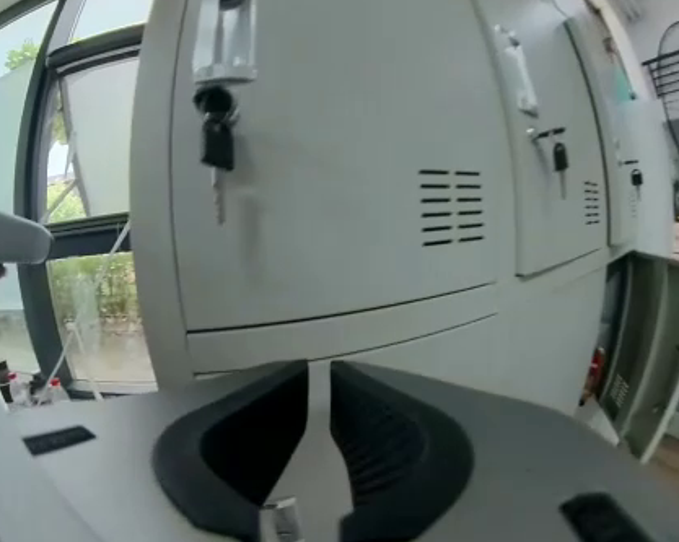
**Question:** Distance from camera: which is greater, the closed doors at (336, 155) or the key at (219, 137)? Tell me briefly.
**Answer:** Farther: the closed doors

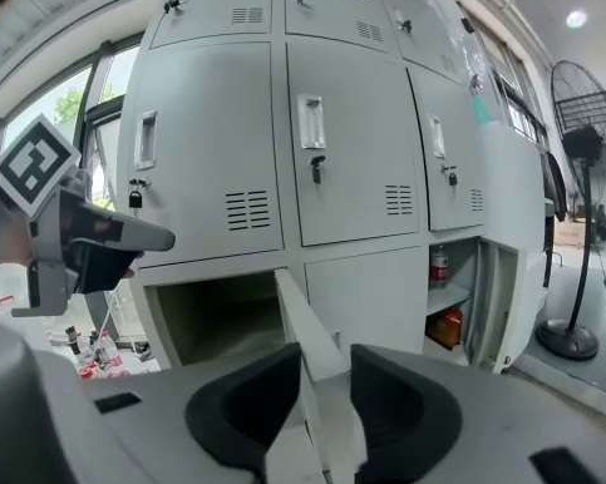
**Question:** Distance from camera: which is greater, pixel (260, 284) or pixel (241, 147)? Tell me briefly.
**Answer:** Farther: pixel (260, 284)

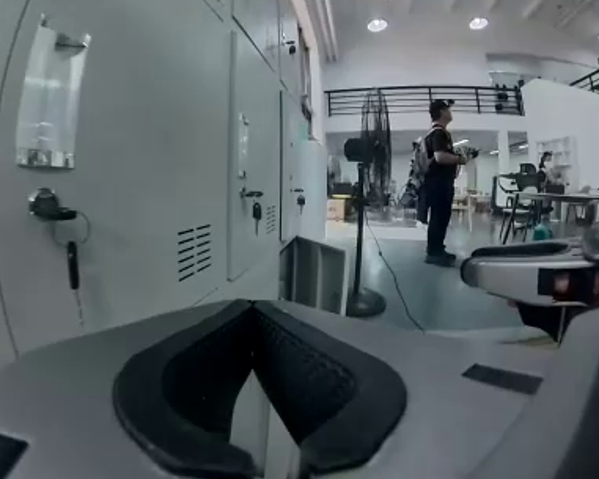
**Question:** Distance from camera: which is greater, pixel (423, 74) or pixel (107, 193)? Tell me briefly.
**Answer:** Farther: pixel (423, 74)

